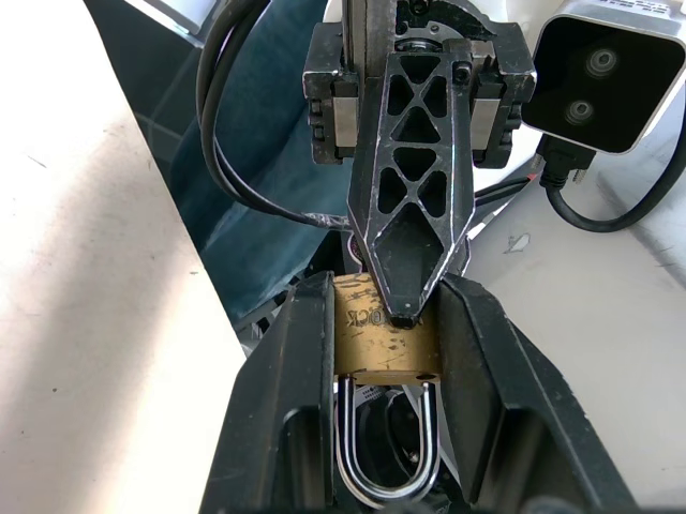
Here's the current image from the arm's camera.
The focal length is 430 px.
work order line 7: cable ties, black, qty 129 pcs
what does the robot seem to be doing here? gripping a padlock
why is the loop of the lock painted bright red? it isn't red, it's shiny silver metal
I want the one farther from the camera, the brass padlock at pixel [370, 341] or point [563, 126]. Point [563, 126]
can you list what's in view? a brass padlock, black gripper jaws, a black metal bracket with triangular cutouts, a boxy camera-like device with two lenses, black cables, pale surfaces and some dark teal fabric.
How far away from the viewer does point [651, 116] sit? 13.7 cm
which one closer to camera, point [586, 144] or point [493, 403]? Point [493, 403]
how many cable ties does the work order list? 129 pcs
